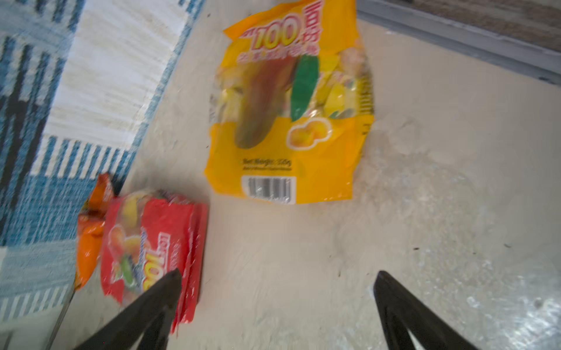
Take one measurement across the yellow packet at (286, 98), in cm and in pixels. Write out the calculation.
Real span ≈ 14.6 cm
Edge pixels: (212, 93), (373, 105)
Span in pixels = sqrt((373 - 212)^2 + (105 - 93)^2) = 161 px
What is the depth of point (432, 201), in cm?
15.1
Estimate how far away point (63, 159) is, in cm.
32.1
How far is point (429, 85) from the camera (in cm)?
15.8
